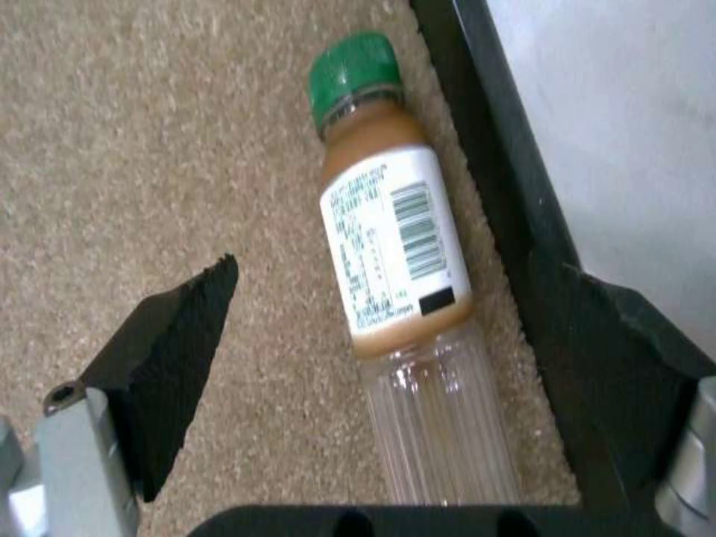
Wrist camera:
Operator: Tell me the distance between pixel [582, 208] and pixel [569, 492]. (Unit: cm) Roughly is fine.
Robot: 11cm.
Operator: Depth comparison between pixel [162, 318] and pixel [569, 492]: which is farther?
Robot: Pixel [569, 492].
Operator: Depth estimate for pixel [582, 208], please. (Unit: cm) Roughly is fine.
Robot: 13cm.
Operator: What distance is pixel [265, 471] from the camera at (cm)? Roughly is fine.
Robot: 19cm.
